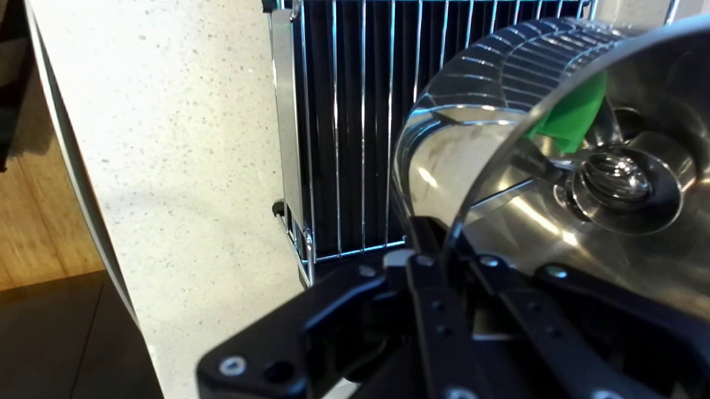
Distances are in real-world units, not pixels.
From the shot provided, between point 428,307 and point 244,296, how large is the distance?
1.462ft

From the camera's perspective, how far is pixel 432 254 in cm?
13.5

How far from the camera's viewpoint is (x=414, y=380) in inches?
3.26

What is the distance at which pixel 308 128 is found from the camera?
286 mm

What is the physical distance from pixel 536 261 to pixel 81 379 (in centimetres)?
116.6

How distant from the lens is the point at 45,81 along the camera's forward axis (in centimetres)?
35.3

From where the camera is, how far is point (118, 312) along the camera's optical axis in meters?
1.194

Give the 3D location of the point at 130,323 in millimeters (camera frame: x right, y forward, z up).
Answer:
(-646, 1156, -346)

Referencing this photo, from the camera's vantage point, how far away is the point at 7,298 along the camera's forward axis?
1.259 meters

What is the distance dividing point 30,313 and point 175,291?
1.074m

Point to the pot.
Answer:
(487, 82)

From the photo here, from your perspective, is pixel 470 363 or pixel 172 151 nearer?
pixel 470 363

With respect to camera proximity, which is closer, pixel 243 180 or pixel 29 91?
pixel 243 180

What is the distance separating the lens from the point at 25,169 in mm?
1184

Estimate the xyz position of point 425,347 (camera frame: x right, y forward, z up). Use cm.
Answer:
(1.4, 8.3, -3.0)

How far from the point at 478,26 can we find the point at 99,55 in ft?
1.110

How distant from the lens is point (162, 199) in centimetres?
41.8

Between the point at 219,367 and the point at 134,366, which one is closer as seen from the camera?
the point at 219,367
